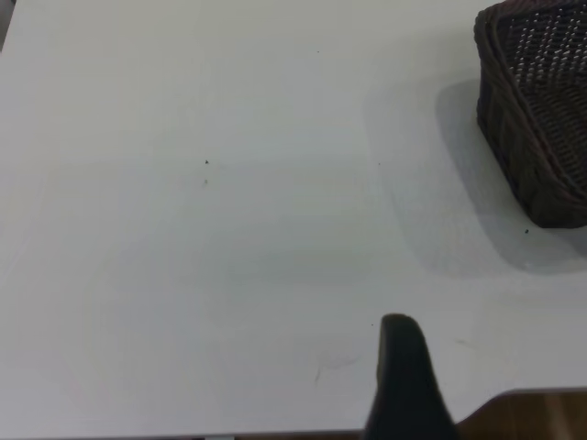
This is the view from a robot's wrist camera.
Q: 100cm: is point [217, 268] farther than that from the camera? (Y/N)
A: N
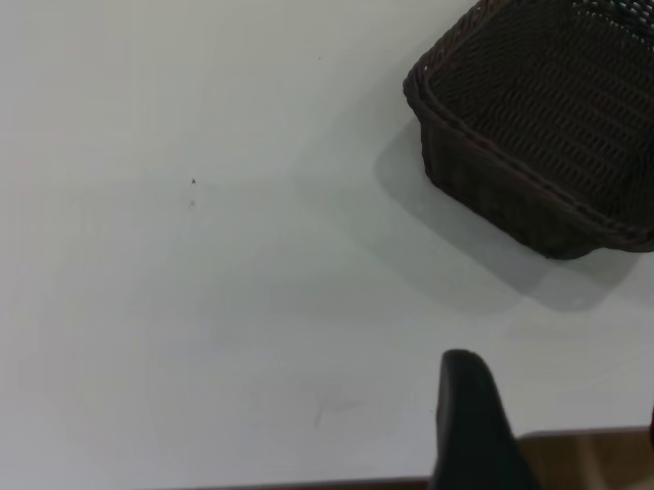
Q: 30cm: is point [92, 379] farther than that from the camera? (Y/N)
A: Y
